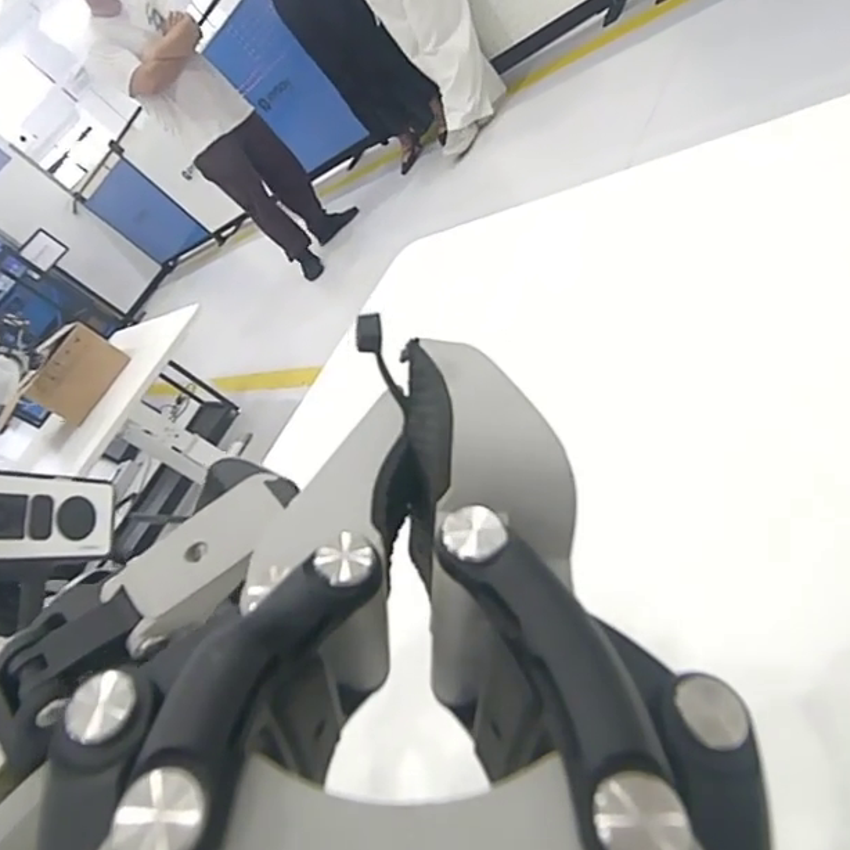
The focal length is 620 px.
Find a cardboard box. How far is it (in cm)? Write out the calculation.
Location: (85, 366)
Edges: (47, 409), (98, 335)
Size in the image = √((98 − 47)² + (409 − 335)²) = 90 px
True size ≈ 22.2 cm
Distance from the camera = focal length × true size ÷ size in the image = 620 × 22.2 ÷ 90 = 152.9 cm
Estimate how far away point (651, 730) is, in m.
0.07
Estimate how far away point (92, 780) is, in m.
0.07
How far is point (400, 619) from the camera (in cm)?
37.8
